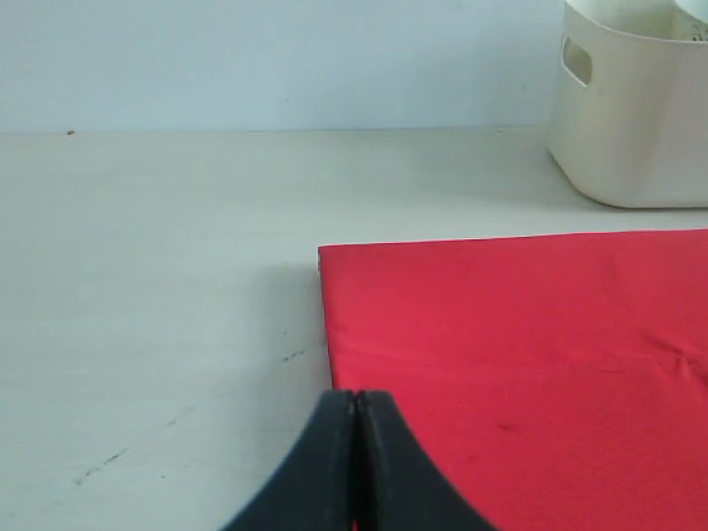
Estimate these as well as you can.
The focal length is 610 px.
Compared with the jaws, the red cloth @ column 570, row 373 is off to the right.
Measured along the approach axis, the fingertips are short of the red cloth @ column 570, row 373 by 201mm.
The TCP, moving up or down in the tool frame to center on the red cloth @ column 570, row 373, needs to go 102mm down.
